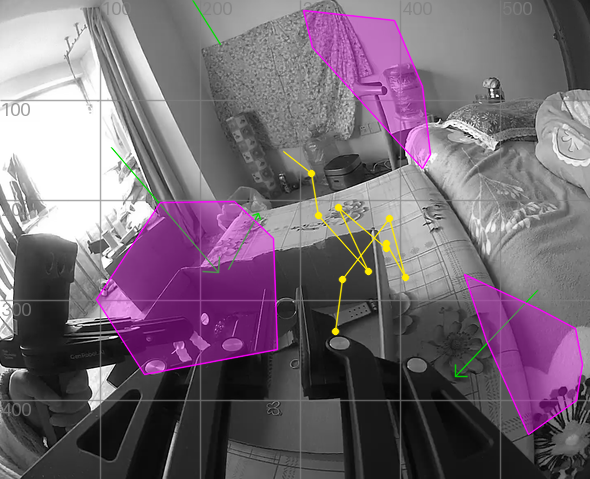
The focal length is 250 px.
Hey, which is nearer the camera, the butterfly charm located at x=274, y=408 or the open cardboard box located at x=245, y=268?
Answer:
butterfly charm
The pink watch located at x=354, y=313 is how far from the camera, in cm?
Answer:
31.4
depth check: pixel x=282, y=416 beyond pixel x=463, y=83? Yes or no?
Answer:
No.
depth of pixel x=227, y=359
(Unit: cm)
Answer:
7.2
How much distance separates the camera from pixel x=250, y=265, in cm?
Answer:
33.4
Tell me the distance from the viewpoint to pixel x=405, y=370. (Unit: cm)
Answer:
6.5
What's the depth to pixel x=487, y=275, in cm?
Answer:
26.1
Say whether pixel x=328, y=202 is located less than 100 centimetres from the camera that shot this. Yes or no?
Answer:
Yes.
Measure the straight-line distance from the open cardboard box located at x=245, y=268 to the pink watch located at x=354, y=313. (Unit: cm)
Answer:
15.8
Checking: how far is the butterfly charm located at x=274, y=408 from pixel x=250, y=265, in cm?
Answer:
19.0
